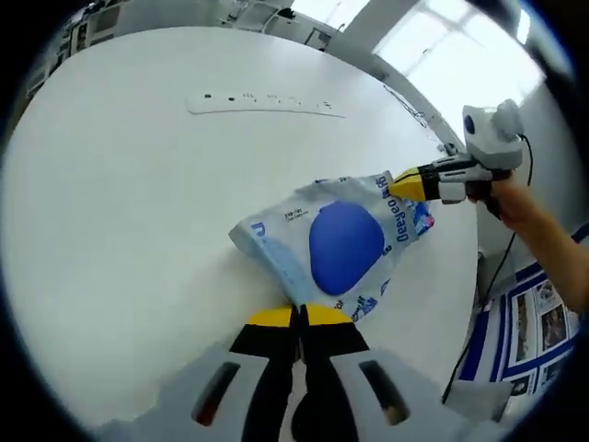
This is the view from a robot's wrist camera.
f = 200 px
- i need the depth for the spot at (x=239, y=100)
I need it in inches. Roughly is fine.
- Roughly 9 inches.
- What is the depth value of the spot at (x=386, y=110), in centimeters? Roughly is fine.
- Roughly 58 centimeters.
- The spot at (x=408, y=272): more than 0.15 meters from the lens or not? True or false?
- True.
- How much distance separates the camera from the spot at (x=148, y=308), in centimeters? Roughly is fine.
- Roughly 9 centimeters.
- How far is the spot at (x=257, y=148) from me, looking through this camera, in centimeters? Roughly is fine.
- Roughly 20 centimeters.
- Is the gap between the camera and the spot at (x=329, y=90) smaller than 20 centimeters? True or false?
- False.
